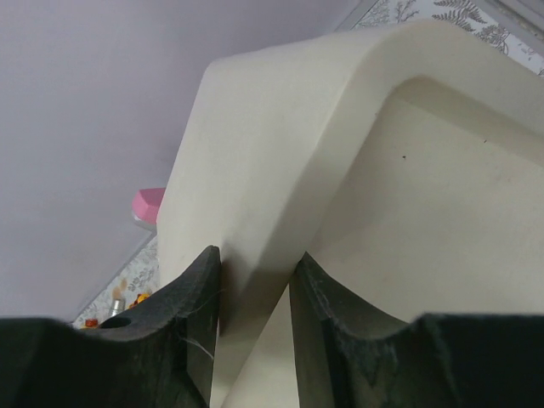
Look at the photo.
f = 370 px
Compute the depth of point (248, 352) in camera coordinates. about 14.0 cm
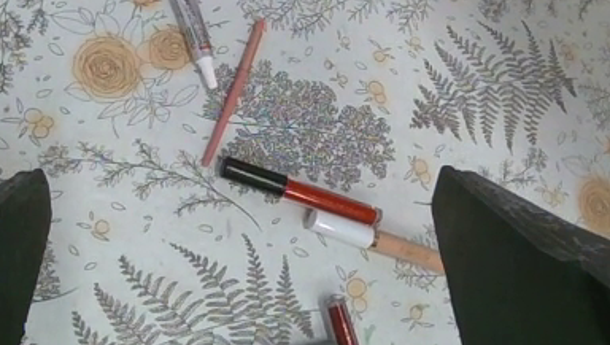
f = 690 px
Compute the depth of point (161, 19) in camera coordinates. about 41.0 cm
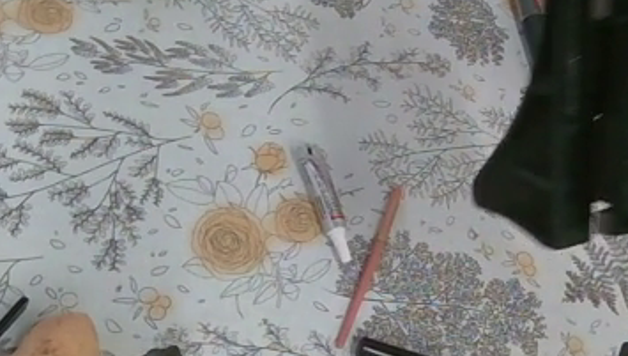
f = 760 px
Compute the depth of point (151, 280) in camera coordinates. about 39.4 cm
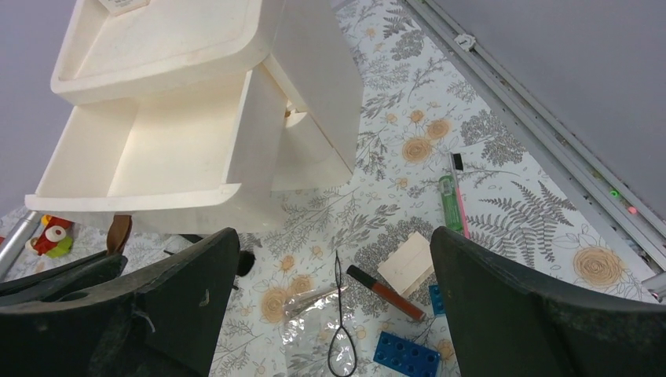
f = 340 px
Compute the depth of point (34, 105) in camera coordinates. about 61.6 cm
